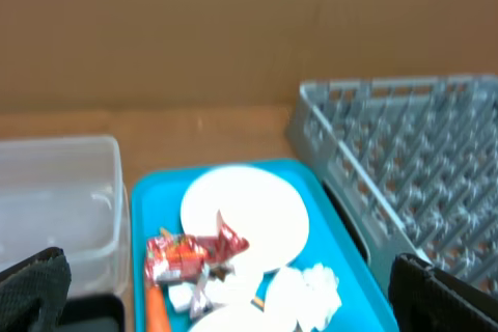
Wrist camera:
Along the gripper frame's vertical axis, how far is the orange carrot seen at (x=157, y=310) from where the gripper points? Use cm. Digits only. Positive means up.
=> -25.7
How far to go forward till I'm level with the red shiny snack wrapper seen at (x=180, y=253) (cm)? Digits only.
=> 25.4
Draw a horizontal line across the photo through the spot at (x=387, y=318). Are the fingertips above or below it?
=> Above.
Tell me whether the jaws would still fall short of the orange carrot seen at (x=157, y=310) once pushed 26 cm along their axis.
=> Nope.
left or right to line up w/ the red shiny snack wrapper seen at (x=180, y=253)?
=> left
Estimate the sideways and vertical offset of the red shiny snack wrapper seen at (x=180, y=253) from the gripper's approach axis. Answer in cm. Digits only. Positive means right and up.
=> -6.4, -23.9
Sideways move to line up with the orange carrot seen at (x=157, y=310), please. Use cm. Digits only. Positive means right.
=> -8.1
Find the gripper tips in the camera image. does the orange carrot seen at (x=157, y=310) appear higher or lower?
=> Lower.
